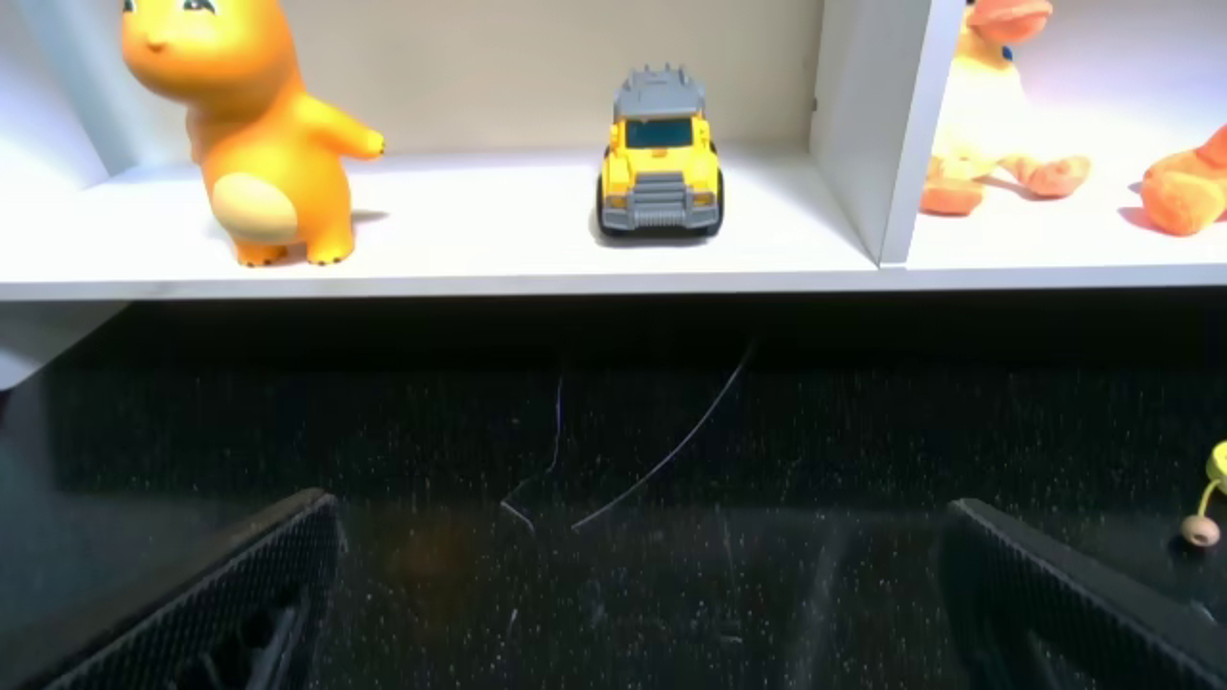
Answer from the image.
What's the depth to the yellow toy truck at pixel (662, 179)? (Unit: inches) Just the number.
12.1
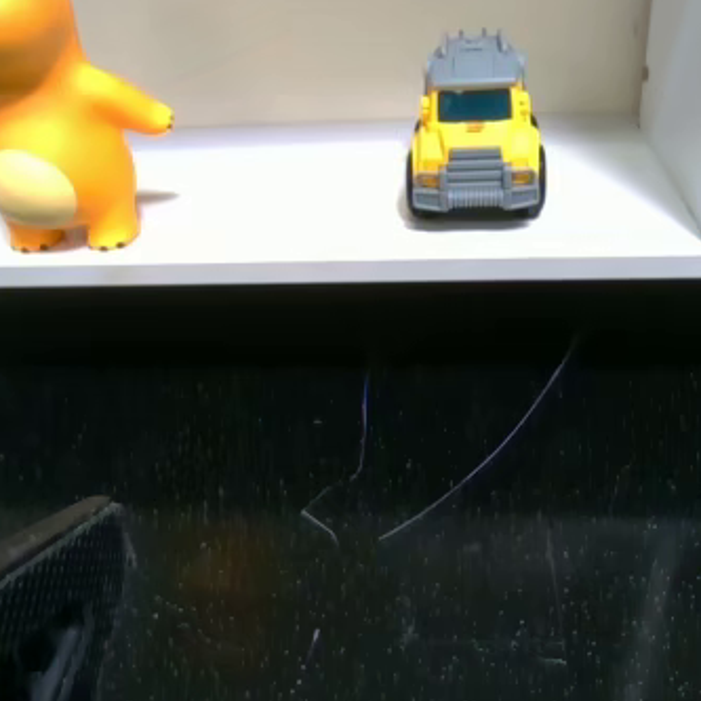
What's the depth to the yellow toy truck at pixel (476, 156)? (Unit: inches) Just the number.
12.1
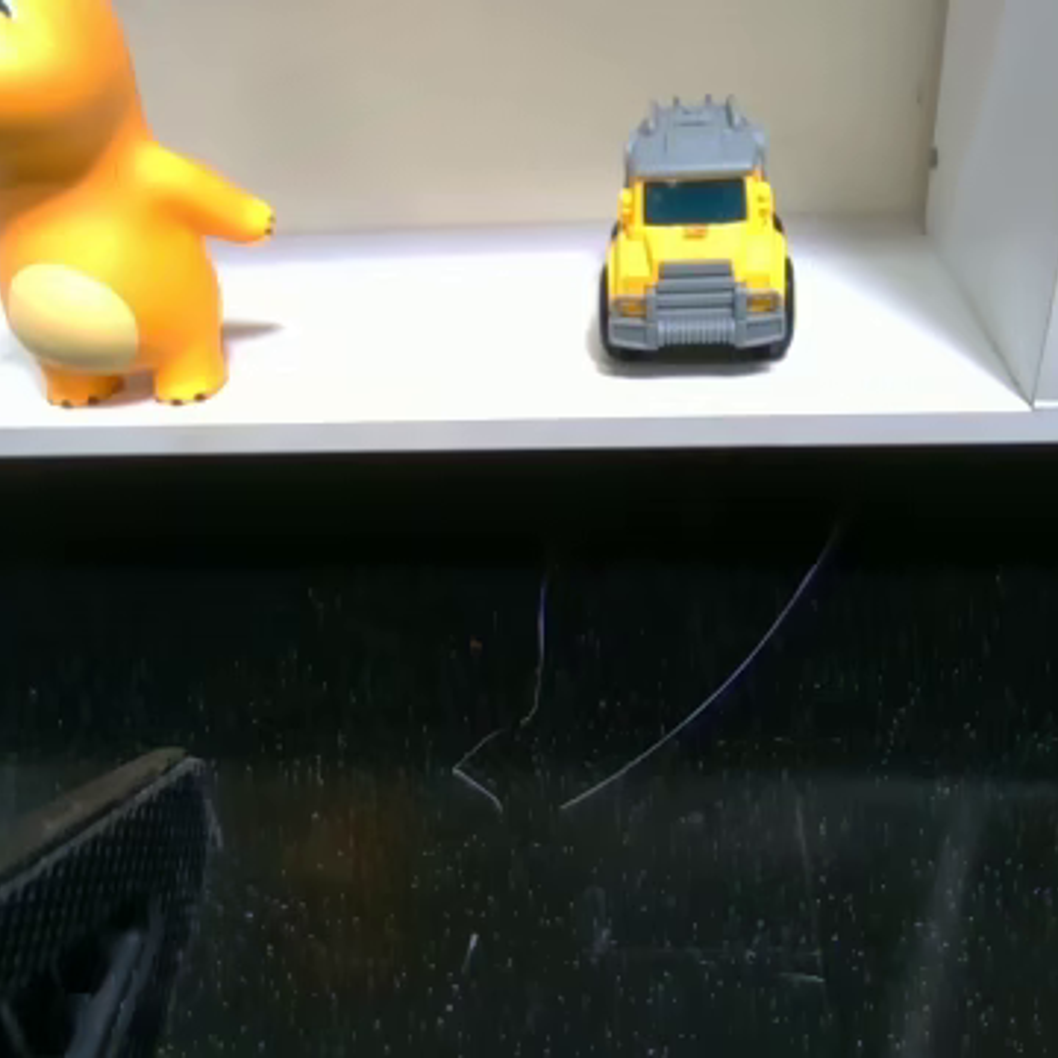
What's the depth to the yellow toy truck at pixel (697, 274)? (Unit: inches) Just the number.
12.1
